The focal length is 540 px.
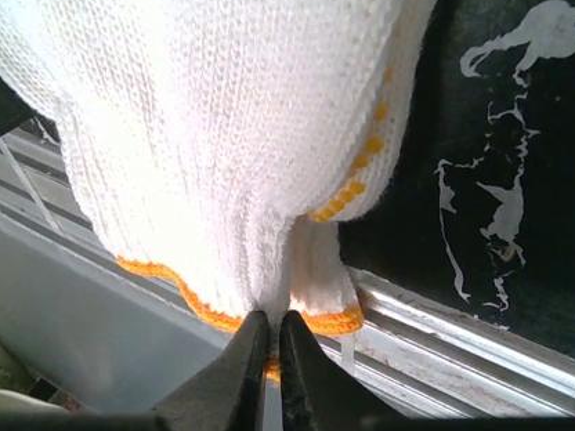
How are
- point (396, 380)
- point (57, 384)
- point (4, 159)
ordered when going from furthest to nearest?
point (57, 384) > point (4, 159) > point (396, 380)

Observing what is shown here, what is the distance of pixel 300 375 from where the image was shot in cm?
9.5

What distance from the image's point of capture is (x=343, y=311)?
153mm

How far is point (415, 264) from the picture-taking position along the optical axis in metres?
0.14

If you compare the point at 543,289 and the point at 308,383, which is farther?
the point at 543,289

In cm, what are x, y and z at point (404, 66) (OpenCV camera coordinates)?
(1.9, -2.4, 9.1)

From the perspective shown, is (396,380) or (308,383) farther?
(396,380)

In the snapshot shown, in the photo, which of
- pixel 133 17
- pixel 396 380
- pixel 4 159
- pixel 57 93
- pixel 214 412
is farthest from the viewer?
pixel 4 159

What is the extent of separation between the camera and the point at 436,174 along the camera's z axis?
4.48 inches

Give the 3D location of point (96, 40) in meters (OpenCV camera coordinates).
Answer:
(-0.037, -0.034, 0.108)

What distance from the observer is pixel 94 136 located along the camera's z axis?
5.12 inches

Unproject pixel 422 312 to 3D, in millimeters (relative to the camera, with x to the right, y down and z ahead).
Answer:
(38, 27, 150)

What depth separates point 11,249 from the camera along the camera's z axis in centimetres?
33.0

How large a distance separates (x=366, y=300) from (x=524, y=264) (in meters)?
0.05

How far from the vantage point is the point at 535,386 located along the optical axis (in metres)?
0.14

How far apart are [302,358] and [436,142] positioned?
1.96 inches

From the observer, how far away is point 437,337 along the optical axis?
0.507 feet

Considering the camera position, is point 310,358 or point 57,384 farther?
point 57,384

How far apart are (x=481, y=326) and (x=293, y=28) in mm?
94

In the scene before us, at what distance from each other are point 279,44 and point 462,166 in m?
0.05

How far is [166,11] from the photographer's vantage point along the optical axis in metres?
0.09

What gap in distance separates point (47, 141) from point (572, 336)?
0.18m

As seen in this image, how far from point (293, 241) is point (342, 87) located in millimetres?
47
